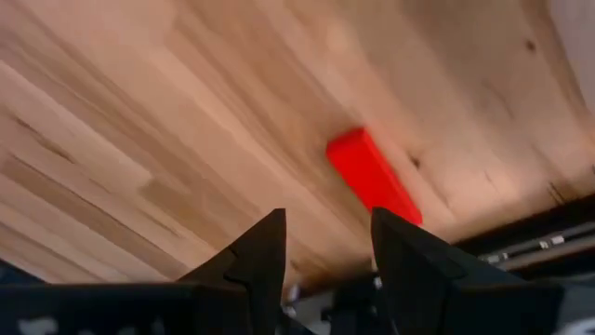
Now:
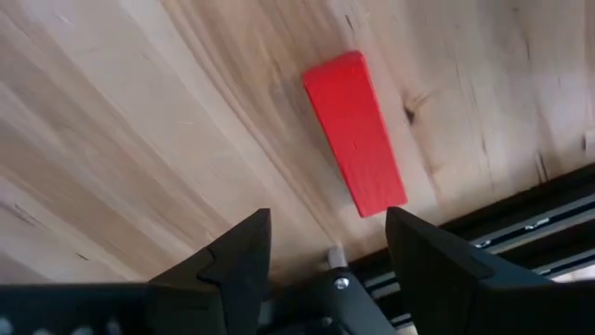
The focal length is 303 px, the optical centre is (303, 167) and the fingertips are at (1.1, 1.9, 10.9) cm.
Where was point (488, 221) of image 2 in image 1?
[503, 238]
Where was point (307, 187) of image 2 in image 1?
[345, 213]
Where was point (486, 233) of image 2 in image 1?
[501, 247]
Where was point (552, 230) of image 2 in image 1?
[569, 246]
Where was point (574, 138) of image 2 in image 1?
[583, 169]
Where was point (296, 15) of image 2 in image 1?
[316, 109]
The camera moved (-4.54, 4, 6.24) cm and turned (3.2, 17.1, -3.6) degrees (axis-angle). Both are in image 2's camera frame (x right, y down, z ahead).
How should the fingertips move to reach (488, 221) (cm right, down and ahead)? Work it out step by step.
Match in image 1: (503, 238)
Lens distortion: small
Without the rotation = (503, 238) rotated by (-3.2, -17.1, 3.6) degrees = (389, 254)
Shift in x = 389 − 488 = -99 px
Pixels from centre = 389 − 303 = 86 px
Depth = (focal length × move right − pixels from centre × move ahead) ÷ shift = (303 × (-4.54) − 86 × 6.24) ÷ (-99) = (-1375.62 − 536.64) ÷ (-99) = -1912.26 ÷ (-99) = 19.3 cm
Right of the camera ≈ 11.9 cm
Down from the camera ≈ 3.5 cm
From the fingertips = (right, down, depth) − fingertips = (11.9, 3.5, 19.3) − (1.1, 1.9, 10.9) = (10.8, 1.6, 8.4) cm
Is that point where the fingertips would close? no
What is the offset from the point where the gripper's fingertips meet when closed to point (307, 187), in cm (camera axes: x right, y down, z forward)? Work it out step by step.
Match in image 1: (345, 213)
Lens distortion: small
Without the rotation = (345, 213) rotated by (-3.2, -17.1, 3.6) degrees = (250, 231)
Shift in x = 250 − 307 = -57 px
Pixels from centre = 250 − 303 = -53 px
Depth = (focal length × move right − pixels from centre × move ahead) ÷ shift = (303 × (-4.54) − (-53) × 6.24) ÷ (-57) = (-1375.62 − (-330.72)) ÷ (-57) = -1044.9 ÷ (-57) = 18.3 cm
Right of the camera = (x − centre x) × depth ÷ focal length = (307 − 303) × 18.3 ÷ 303 = 0.2 cm
Down from the camera = (y − centre y) × depth ÷ focal length = (187 − 167) × 18.3 ÷ 303 = 1.2 cm
From the fingertips = (right, down, depth) − fingertips = (0.2, 1.2, 18.3) − (1.1, 1.9, 10.9) = (-0.9, -0.7, 7.4) cm
Is that point where the fingertips would close? no
